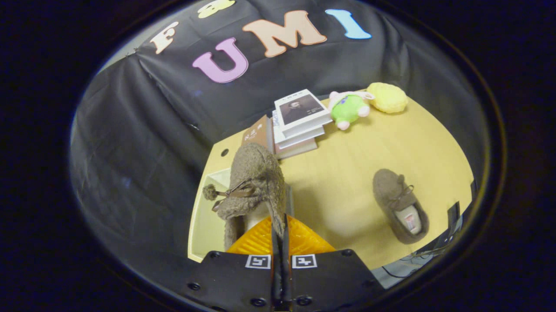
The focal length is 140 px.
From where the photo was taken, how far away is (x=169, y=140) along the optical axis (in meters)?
0.73

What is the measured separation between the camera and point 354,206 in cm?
30.7

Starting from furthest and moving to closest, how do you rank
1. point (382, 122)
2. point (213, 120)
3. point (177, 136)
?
point (213, 120)
point (177, 136)
point (382, 122)

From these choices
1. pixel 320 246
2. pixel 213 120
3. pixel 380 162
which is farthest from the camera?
pixel 213 120

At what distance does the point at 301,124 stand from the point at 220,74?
665 mm

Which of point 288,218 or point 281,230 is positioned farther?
point 288,218

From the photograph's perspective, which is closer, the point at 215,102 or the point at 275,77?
the point at 275,77

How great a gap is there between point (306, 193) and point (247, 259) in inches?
13.80

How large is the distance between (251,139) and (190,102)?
2.049 ft

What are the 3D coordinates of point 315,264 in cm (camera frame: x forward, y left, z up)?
(5.4, -2.0, -6.8)

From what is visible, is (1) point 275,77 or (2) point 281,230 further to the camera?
(1) point 275,77

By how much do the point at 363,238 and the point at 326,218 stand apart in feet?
0.39

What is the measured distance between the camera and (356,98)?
1.298 ft

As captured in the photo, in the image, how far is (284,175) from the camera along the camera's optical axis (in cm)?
46.2

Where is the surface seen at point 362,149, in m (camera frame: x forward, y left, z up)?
(0.397, -0.265, 0.028)

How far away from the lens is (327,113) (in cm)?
40.4

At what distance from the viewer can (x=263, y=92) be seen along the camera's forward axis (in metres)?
0.78

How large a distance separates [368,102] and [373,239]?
601 millimetres

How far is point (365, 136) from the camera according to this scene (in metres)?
0.42

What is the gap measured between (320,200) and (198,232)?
0.33 m

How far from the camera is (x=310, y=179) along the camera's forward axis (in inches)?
16.33

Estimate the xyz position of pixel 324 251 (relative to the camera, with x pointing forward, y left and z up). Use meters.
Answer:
(0.072, -0.031, -0.074)

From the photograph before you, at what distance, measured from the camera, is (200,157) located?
89.7 centimetres
